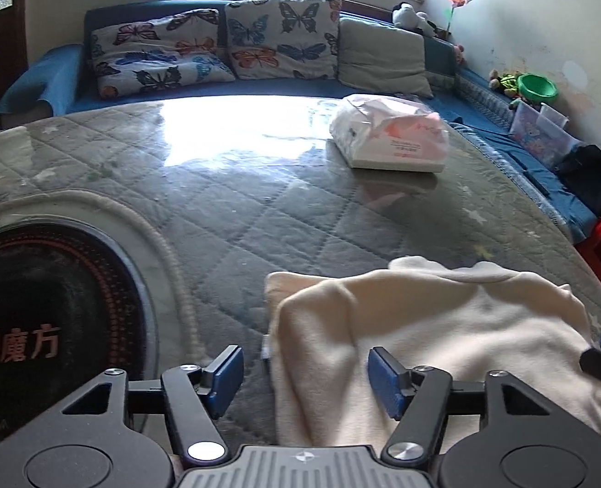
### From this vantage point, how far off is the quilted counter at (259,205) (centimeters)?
27.8 cm

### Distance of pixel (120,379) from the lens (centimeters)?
8.4 cm

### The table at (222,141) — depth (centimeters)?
34.6 cm

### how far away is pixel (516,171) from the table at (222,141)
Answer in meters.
1.453 m

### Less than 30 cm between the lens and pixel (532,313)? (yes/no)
yes

